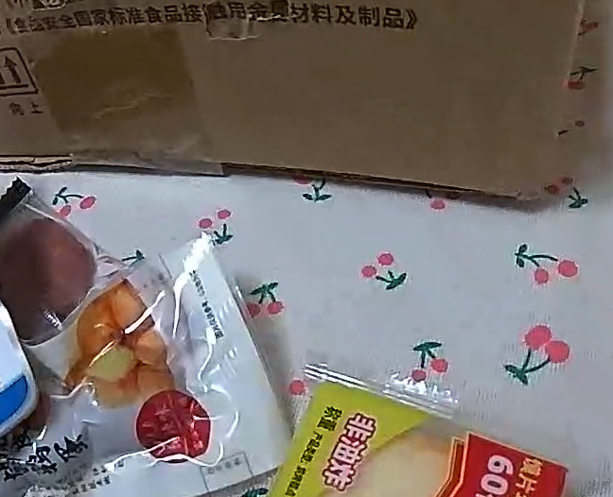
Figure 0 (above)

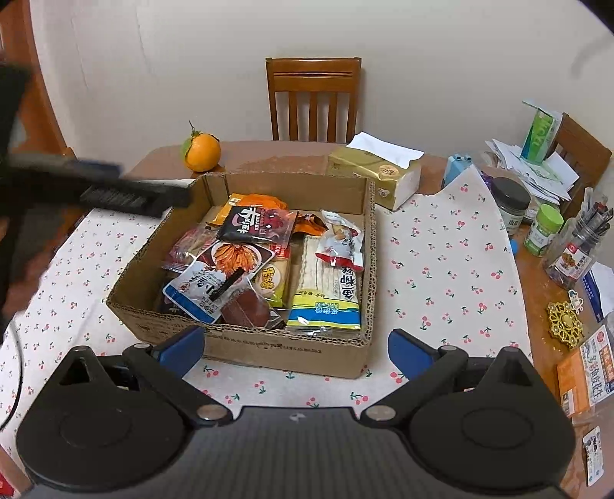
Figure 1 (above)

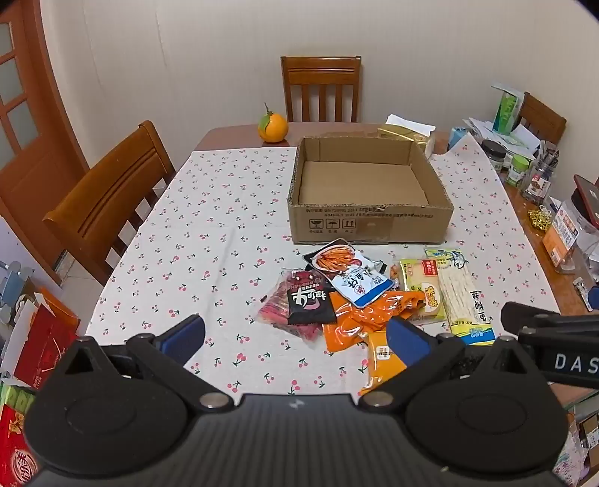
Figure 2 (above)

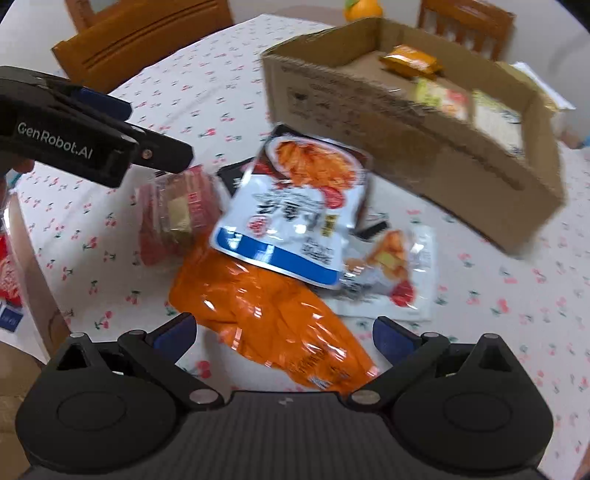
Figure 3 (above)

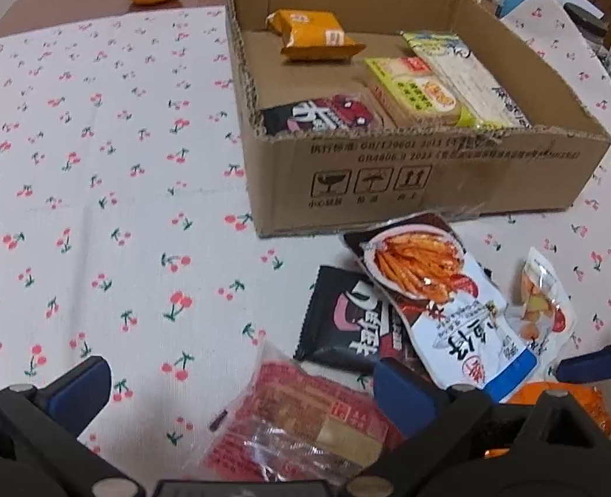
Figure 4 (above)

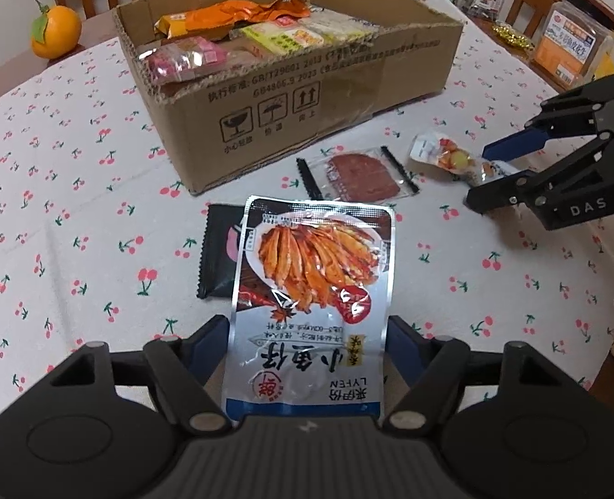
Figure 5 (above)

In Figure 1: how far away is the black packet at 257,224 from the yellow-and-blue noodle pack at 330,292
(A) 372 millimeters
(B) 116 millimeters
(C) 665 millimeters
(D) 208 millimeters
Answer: B
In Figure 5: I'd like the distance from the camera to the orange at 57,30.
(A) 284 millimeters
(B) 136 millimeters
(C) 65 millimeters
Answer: A
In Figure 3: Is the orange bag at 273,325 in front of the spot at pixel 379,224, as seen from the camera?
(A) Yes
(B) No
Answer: A
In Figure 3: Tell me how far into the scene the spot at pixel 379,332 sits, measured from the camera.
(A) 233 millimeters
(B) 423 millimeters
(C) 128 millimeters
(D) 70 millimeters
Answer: C
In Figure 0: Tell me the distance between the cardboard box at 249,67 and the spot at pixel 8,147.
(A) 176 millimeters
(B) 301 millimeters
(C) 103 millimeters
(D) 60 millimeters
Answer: C
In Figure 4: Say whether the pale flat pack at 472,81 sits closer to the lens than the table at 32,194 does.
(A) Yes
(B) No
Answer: B
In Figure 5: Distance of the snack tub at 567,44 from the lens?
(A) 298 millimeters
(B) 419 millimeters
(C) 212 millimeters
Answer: A
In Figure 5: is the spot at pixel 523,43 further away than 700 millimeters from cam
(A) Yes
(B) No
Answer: B
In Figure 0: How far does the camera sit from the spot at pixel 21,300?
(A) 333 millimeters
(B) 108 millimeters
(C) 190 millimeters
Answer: C
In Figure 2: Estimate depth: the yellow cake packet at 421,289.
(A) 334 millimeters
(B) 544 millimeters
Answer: A
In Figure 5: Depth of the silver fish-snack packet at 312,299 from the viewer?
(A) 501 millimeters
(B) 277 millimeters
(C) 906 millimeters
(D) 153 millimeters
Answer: D
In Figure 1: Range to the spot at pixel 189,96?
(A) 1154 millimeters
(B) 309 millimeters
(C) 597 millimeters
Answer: A
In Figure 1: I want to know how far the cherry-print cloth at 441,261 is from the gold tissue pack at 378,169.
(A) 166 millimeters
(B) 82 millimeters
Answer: A
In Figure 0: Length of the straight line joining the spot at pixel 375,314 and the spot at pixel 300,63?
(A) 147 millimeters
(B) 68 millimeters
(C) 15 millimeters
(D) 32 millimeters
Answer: B
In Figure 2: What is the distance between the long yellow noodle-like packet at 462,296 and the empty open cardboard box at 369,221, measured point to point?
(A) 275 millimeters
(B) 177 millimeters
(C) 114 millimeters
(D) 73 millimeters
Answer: B
